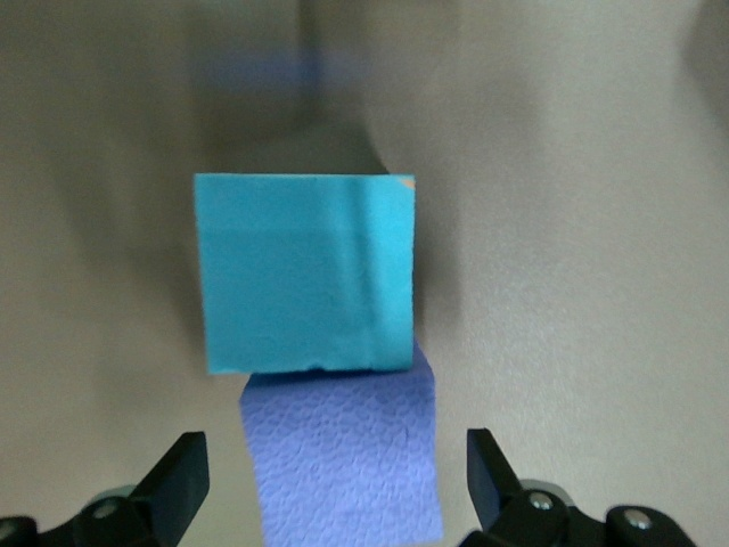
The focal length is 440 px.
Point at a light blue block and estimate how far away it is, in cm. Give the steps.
Location: (308, 253)
Edge pixels: (202, 274), (411, 274)
Apparent size = 411 − 202 = 209 px
Physical size ≈ 6.1 cm
Depth = focal length × physical size / apparent size = 440 × 6.1 / 209 = 12.8 cm
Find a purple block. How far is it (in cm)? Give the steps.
Location: (343, 441)
Edge pixels: (255, 472), (434, 440)
Apparent size = √((434 − 255)² + (472 − 440)²) = 182 px
Physical size ≈ 5.8 cm
Depth = focal length × physical size / apparent size = 440 × 5.8 / 182 = 14.0 cm
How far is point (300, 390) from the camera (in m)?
0.135
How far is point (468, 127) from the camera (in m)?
0.175
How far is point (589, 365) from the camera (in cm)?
19.3
